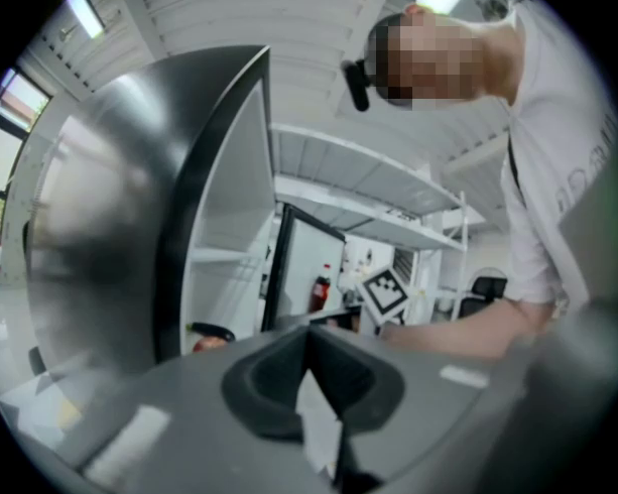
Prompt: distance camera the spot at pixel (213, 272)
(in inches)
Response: Roughly 15.5 in.

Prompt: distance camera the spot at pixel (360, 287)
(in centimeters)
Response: 18.7 cm, roughly.

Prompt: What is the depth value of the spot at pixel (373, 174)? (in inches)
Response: The camera is 43.1 in from the spot at pixel (373, 174).

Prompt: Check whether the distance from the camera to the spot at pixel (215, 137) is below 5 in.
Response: Yes

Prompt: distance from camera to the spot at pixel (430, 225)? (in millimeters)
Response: Approximately 1494 mm.

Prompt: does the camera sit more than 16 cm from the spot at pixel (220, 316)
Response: Yes

